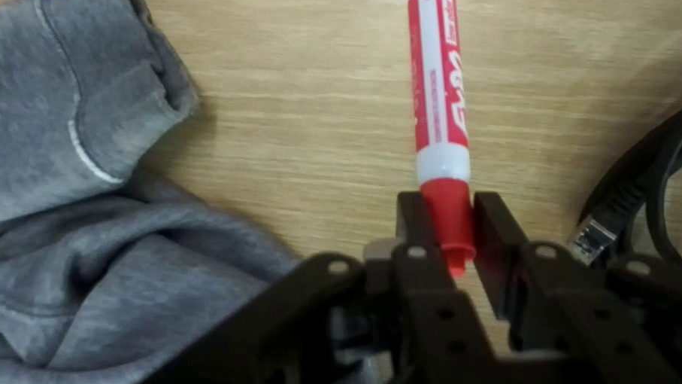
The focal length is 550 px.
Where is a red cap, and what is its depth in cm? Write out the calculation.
Pixel: (444, 190)
Endpoints: (441, 178), (468, 260)
Apparent size = sqrt((468 - 441)^2 + (260 - 178)^2) = 86 px
Physical size: about 2.6 cm
Distance = focal length * physical size / apparent size = 550 * 2.6 / 86 = 16.6 cm
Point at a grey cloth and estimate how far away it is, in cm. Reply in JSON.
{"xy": [53, 267], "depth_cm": 20.8}
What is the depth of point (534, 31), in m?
0.233
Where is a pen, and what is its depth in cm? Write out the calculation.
Pixel: (441, 141)
Endpoints: (415, 116), (465, 112)
Apparent size = sqrt((465 - 415)^2 + (116 - 112)^2) = 50 px
Physical size: about 1.6 cm
Distance = focal length * physical size / apparent size = 550 * 1.6 / 50 = 17.6 cm
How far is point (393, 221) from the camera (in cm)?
25.2
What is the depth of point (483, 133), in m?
0.241
